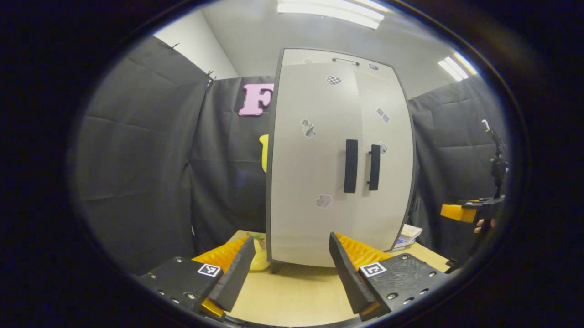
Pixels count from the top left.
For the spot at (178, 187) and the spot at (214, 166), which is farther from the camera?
the spot at (214, 166)
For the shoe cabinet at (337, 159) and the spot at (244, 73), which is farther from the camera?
the spot at (244, 73)
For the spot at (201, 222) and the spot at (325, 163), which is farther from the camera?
the spot at (201, 222)
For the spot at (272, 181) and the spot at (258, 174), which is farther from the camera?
the spot at (258, 174)
